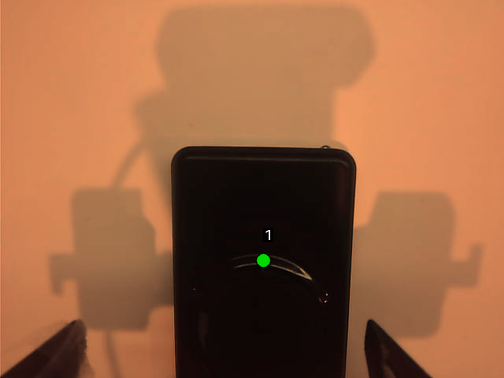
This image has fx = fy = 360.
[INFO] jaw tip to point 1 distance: 4.2 centimetres
